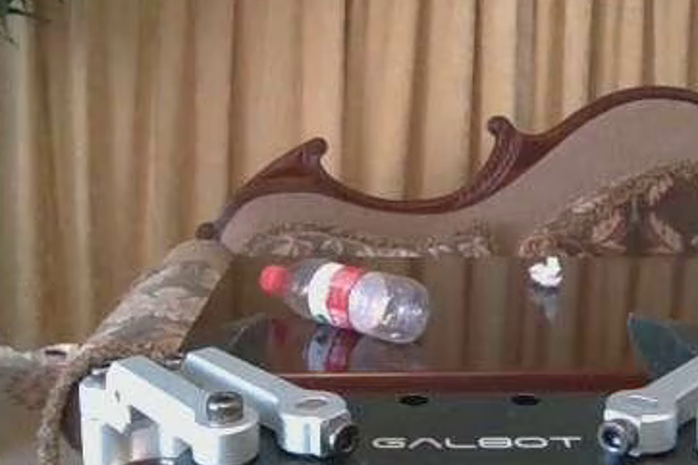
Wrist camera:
To grasp the bottle at [378, 305], what opening width is needed? Measure in centimetres. Just the number.
=> 6.3
